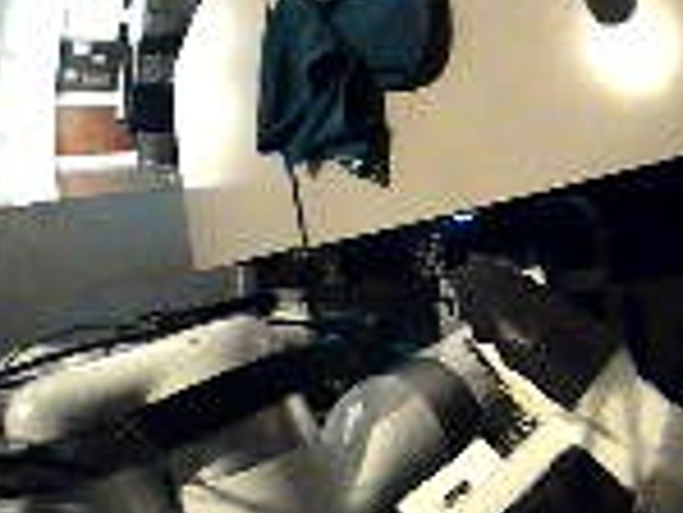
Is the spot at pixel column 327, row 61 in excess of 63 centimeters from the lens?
no
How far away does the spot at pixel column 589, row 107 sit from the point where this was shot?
21.2 centimeters
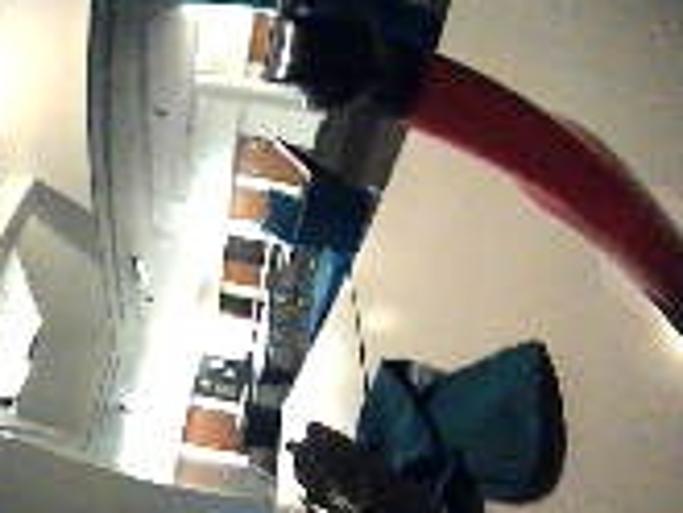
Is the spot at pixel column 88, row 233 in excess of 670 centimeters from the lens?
no
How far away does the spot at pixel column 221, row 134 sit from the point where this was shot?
593.8 centimeters
